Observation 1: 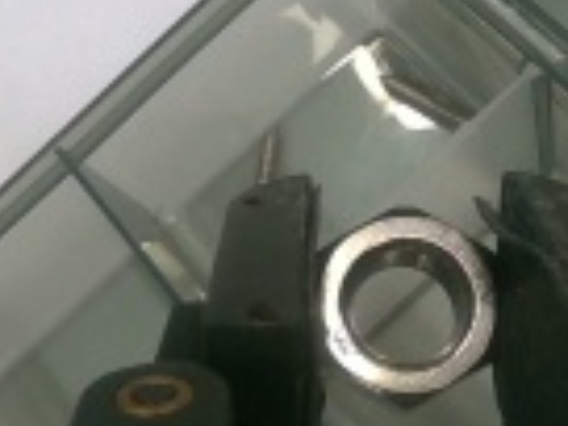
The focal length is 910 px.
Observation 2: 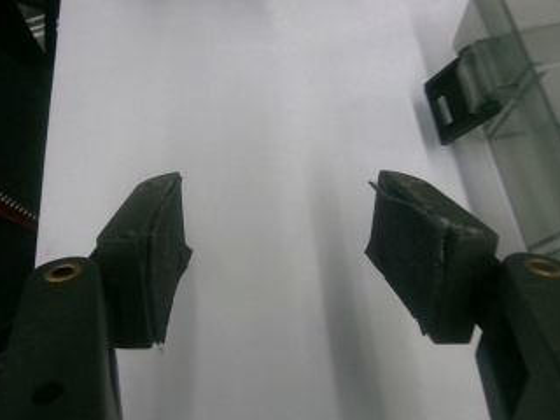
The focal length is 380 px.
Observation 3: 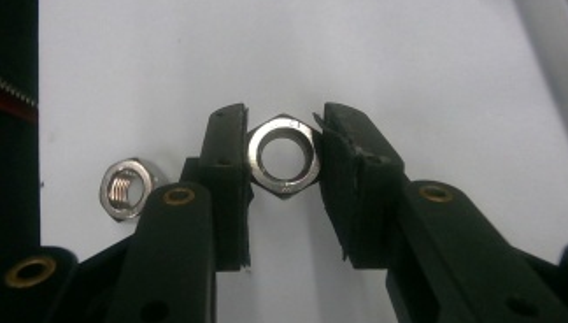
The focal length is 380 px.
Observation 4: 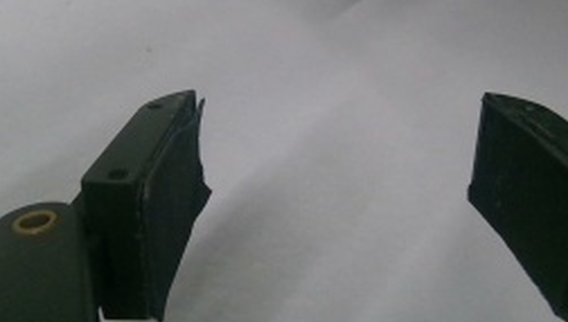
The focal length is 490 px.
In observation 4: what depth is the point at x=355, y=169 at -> Roughly 5.8in
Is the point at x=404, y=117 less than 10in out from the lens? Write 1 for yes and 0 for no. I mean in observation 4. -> 1
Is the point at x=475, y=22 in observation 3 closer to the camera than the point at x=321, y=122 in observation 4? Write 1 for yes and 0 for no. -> 1
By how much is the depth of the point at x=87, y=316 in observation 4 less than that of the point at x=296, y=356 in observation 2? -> 3.4in
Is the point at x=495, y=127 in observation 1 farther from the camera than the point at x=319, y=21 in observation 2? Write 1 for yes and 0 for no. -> 0
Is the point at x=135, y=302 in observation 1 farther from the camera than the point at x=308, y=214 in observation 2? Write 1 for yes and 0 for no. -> 1
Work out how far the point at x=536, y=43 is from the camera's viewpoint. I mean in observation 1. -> Roughly 5.4in
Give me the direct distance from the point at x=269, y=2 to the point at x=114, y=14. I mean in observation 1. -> Roughly 2.3in
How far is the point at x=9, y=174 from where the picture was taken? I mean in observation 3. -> Roughly 6.8in
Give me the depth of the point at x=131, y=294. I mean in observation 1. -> Roughly 7.3in
